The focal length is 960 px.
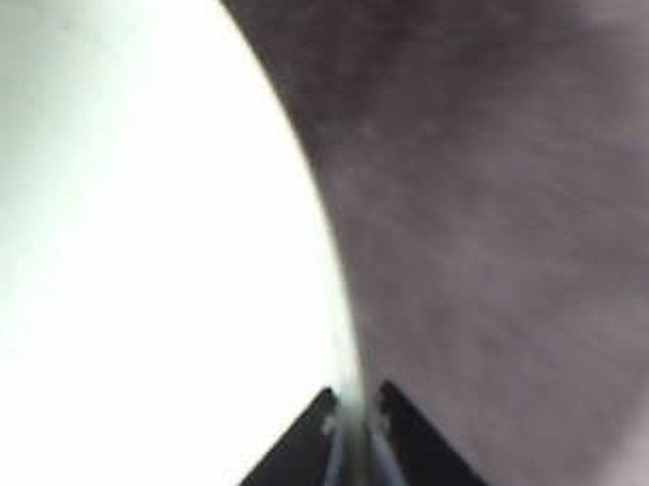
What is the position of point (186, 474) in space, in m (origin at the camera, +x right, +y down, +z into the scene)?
(-0.025, 0.042, 0.174)

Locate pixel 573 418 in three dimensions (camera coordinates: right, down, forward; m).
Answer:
(0.050, 0.035, 0.191)

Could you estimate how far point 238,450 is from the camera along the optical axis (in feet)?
0.55

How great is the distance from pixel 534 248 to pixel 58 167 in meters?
0.09

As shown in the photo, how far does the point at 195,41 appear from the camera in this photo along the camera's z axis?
0.543ft

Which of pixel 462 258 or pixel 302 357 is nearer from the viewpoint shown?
pixel 302 357

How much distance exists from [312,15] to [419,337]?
7.2 centimetres

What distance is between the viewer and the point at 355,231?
20.5 centimetres

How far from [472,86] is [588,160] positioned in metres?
0.03

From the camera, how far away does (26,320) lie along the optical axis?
192 mm

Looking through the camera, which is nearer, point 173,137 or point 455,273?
point 173,137

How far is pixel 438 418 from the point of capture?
202 mm

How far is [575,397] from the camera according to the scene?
19.0 centimetres

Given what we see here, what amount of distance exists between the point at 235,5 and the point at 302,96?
1.01 inches

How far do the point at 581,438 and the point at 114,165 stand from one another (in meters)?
0.10

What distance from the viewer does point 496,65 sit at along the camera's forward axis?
19.1 centimetres

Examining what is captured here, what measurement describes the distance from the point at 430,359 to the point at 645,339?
0.04 meters

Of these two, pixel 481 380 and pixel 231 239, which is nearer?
pixel 231 239

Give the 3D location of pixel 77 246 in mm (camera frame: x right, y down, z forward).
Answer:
(-46, 1, 184)

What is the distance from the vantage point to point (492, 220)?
0.636 feet

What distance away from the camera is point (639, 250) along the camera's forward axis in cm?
18.3
